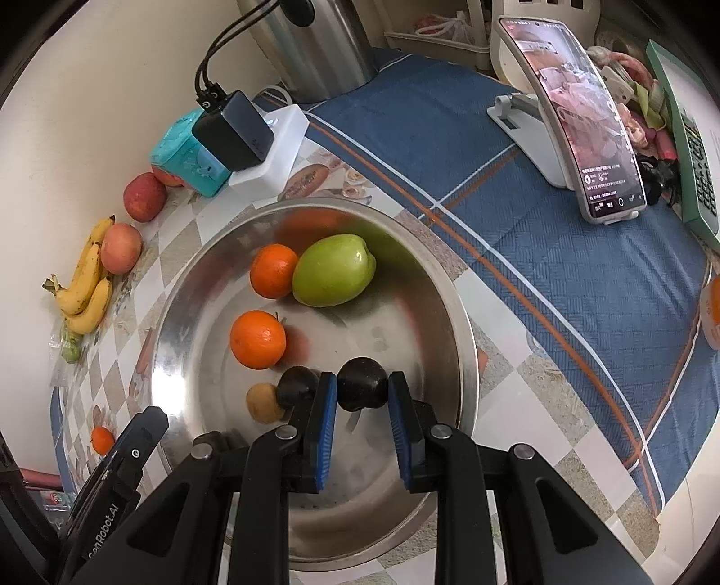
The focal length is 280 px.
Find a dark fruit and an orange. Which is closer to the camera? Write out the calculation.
Dark fruit: pixel (361, 378), depth ≈ 11.9 cm
Orange: pixel (258, 342), depth ≈ 15.0 cm
Depths: 11.9 < 15.0
Closer: dark fruit
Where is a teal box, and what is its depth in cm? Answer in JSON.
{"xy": [178, 153], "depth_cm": 19.6}
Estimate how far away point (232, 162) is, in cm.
19.7
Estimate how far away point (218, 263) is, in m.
0.193
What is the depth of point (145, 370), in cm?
22.3
